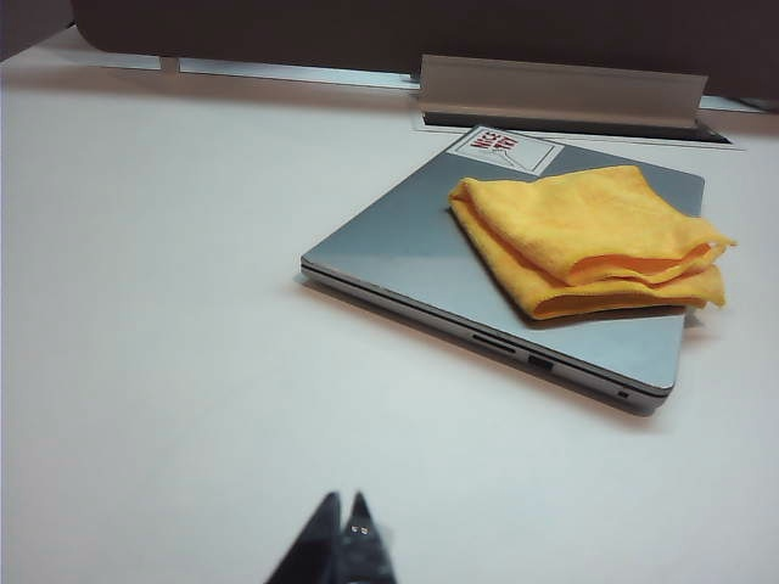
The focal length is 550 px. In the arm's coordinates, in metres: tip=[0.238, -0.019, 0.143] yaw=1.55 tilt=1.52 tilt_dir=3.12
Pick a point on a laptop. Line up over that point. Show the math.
Laptop: at (414, 243)
Spot straight below the gripper: below the image
Offset right in the image: about 0.022 m
Offset up in the image: about 0.278 m
Image right, in the arm's axes = (cos(yaw), sin(yaw)) = (cos(1.55), sin(1.55)) = (0.021, 1.000)
Image up, in the arm's axes = (-sin(yaw), cos(yaw)) = (-1.000, 0.021)
Move = offset right * image right + offset up * image up = 0.022 * (0.021, 1.000) + 0.278 * (-1.000, 0.021) = (-0.278, 0.028) m
Target = tip + move = (0.238, -0.019) + (-0.278, 0.028) = (-0.040, 0.009) m
Length of the move = sqrt((-0.278)^2 + 0.028^2) = 0.279 m
Lined up before the move (within 0.02 m)? 0.279 >= 0.02, so no
